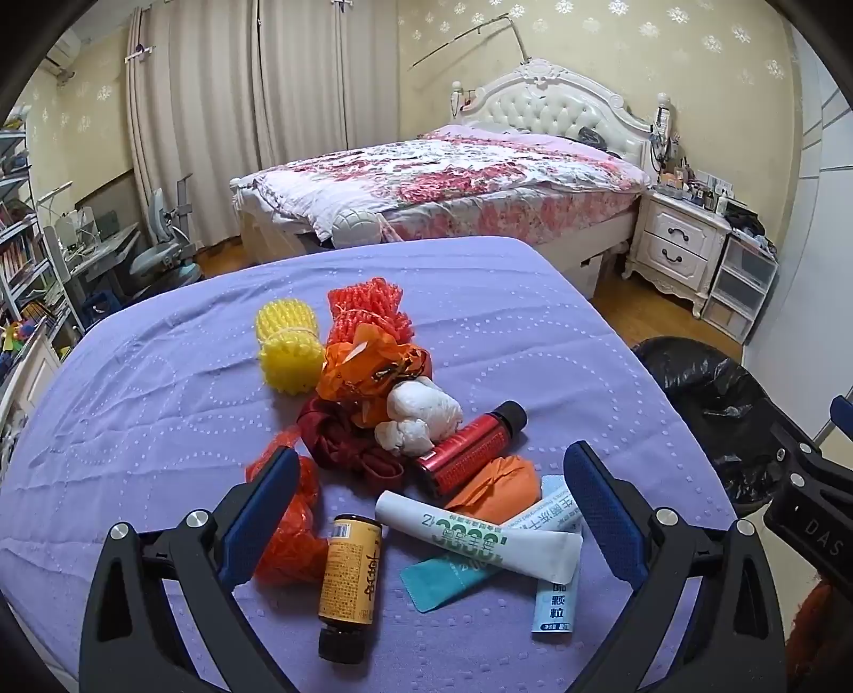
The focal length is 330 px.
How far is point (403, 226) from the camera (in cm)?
62.1
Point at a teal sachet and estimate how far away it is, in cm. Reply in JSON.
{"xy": [432, 581], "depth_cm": 12.2}
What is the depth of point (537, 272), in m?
0.337
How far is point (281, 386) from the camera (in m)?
0.203
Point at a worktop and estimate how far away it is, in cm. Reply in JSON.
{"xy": [160, 405], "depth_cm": 20.5}
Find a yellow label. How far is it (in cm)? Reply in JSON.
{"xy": [349, 579], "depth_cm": 11.0}
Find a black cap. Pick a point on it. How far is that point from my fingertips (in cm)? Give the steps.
Where the fingertips would meet: pixel (430, 443), depth ≈ 13.1 cm
Black cap: pixel (510, 416), depth ≈ 17.6 cm
Ahead = object depth - fingertip depth = 17.6 - 13.1 = 4.5 cm
Right of the fingertips ≈ 4.4 cm
Down from the fingertips ≈ -0.3 cm
Straight-line distance = √(ahead² + right² + down²) = √(4.5² + 4.4² + (-0.3)²) = 6.3 cm
